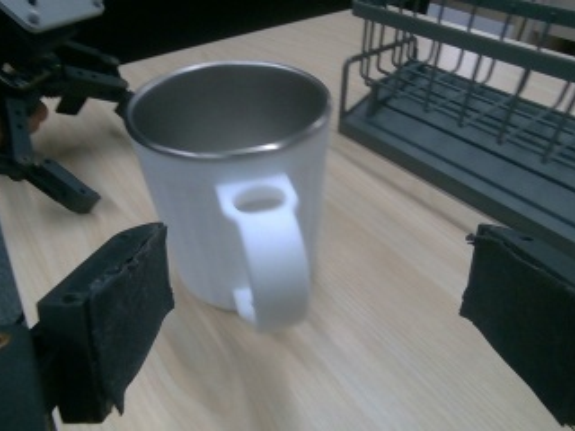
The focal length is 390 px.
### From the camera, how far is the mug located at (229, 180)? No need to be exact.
0.14 m

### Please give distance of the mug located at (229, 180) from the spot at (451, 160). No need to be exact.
0.19 m

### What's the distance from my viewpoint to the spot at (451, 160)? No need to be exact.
0.27 m

